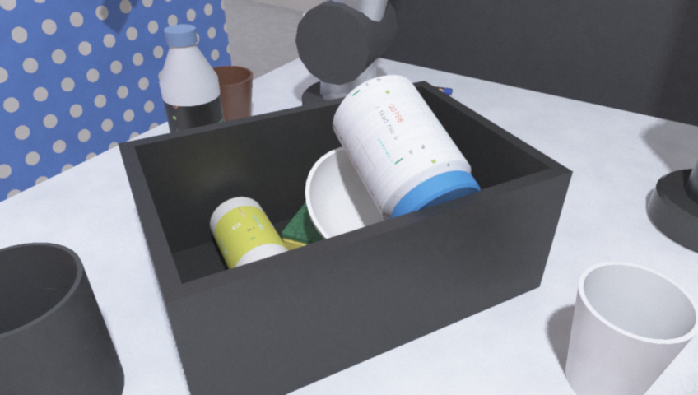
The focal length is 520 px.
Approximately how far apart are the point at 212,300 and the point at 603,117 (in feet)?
2.132

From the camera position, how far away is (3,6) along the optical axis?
2.448 feet

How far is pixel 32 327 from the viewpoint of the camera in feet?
0.936

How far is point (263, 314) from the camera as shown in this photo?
0.319 m

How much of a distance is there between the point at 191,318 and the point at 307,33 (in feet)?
1.440

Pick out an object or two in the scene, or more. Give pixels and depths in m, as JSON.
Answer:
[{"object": "jar", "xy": [400, 147], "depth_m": 0.363}, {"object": "cup", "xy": [635, 312], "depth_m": 0.370}]

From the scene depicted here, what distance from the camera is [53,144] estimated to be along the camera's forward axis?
873 millimetres

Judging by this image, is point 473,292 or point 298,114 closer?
point 473,292

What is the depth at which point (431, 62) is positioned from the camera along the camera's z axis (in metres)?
0.987

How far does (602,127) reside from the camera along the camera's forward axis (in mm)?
714

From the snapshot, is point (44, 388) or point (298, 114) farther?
point (298, 114)

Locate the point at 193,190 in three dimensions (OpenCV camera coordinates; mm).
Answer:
(-140, -6, 468)

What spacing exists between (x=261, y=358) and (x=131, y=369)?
0.119 m

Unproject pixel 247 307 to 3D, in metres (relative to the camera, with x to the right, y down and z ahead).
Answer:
(-0.060, 0.065, 0.310)

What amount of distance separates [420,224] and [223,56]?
92.1 centimetres

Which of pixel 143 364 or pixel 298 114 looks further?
pixel 298 114

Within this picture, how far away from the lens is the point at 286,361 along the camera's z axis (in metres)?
0.352

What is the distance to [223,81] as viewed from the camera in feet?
2.301
